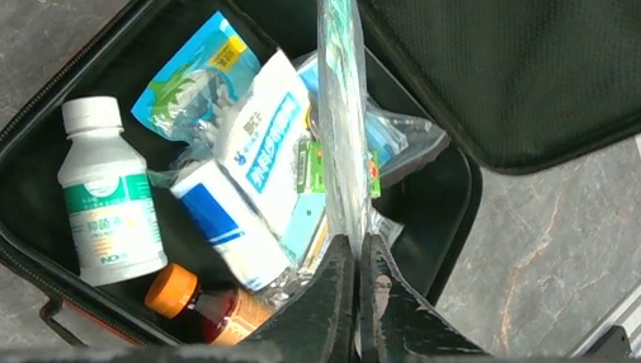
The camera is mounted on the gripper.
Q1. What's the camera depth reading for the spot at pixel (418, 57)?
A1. approx. 34.3 cm

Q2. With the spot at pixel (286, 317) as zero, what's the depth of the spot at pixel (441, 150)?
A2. approx. 29.7 cm

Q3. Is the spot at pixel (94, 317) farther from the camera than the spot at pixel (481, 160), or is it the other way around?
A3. the spot at pixel (481, 160)

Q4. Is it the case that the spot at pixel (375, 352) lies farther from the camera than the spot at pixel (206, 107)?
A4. no

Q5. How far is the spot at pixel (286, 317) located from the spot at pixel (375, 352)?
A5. approx. 2.1 cm

